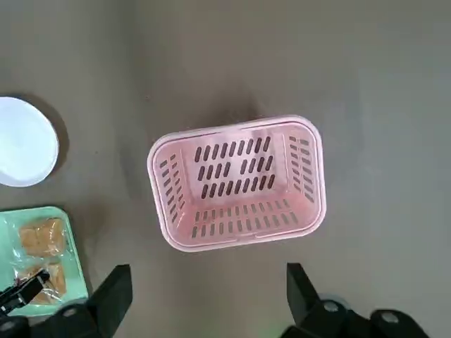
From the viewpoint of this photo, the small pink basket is 59.2 cm away.
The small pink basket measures 27.3 cm across.
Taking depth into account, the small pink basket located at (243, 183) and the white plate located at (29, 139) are 46.0 cm apart.
